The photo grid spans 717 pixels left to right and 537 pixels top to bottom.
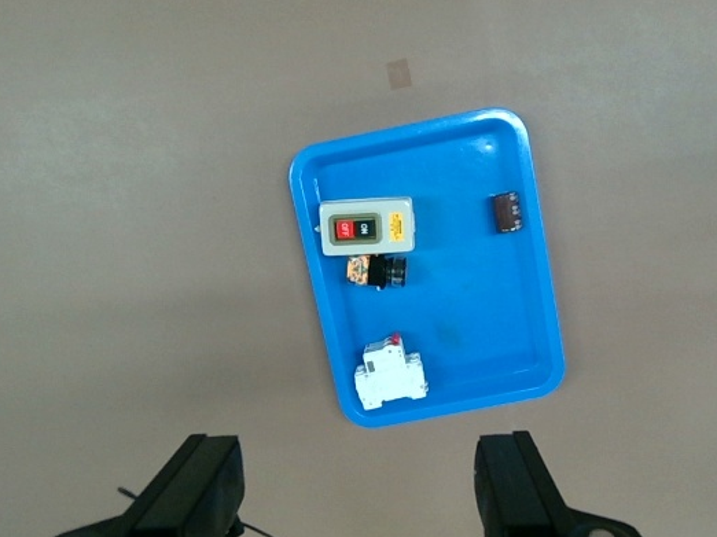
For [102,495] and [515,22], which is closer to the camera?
[515,22]

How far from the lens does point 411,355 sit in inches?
24.54

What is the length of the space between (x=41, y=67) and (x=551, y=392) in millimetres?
699

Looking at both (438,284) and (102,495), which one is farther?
(102,495)

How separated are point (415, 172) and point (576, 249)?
0.21 metres

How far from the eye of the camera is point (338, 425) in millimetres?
660

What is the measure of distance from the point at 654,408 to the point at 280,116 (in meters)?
0.56

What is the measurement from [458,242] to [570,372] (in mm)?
210

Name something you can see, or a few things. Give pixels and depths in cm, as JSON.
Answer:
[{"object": "blue tray", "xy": [526, 283], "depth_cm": 60.5}]

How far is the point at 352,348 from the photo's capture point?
2.068ft

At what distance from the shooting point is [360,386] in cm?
60.7

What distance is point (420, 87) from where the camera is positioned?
58.4 centimetres

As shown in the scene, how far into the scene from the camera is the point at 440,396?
2.038 feet

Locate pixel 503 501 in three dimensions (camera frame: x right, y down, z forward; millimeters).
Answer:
(43, 69, 155)

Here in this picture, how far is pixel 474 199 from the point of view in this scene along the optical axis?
59.8cm

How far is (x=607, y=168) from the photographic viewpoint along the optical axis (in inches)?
22.87

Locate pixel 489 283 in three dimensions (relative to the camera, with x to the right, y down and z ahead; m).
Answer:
(0.153, 0.018, 0.613)

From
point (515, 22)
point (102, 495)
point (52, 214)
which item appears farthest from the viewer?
point (102, 495)
